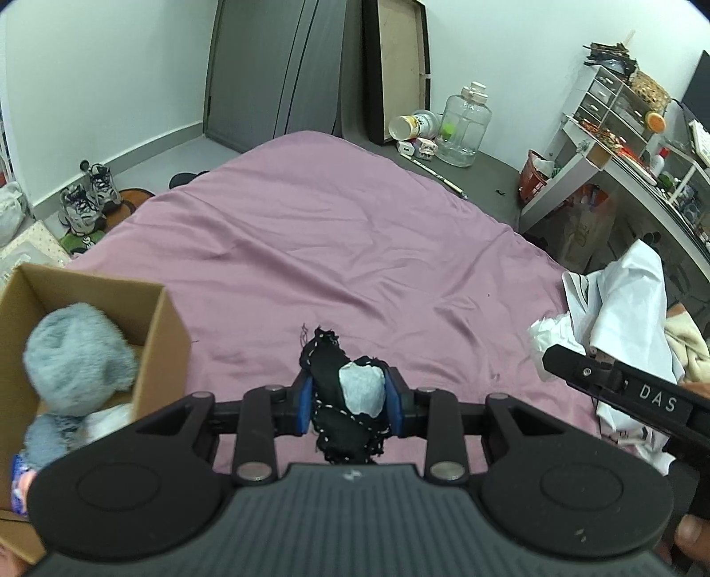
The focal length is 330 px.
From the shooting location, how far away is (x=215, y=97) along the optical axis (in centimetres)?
123.3

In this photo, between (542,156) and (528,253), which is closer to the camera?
(528,253)

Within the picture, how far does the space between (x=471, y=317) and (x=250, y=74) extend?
130.3 centimetres

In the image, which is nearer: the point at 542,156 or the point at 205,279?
the point at 205,279

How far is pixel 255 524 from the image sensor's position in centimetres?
4.4

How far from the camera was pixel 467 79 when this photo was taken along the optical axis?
0.79m

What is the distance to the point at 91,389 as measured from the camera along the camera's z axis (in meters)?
0.17

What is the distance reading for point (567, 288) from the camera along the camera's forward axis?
0.43 m

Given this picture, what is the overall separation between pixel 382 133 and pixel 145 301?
0.65 m

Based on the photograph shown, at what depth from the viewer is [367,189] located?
479 mm

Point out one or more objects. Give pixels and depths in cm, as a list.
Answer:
- pink bedsheet [355, 249]: 39.3 cm
- cardboard box [160, 337]: 17.9 cm
- fluffy grey-blue plush [76, 360]: 16.1 cm

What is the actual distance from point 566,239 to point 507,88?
0.47 meters

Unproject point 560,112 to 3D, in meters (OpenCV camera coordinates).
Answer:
(0.604, -0.529, 0.704)

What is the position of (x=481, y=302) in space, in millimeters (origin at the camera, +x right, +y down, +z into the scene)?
(160, 8, 387)

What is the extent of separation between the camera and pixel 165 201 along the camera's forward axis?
35.9 centimetres

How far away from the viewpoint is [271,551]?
0.04 metres

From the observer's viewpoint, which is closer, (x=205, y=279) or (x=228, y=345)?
(x=228, y=345)

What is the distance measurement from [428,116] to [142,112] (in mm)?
1111
